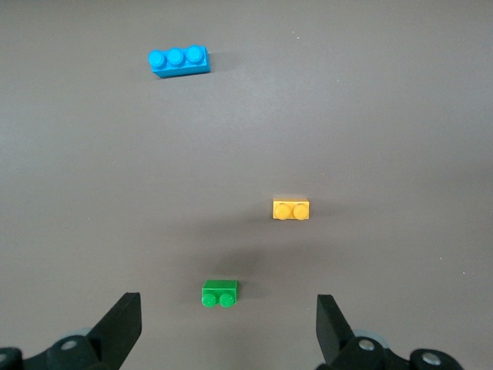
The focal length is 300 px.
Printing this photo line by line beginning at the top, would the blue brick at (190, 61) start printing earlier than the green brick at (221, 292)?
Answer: Yes
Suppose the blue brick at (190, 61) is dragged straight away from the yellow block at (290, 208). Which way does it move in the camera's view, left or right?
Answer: Left
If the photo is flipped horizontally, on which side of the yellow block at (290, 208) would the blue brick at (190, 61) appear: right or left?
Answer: Right
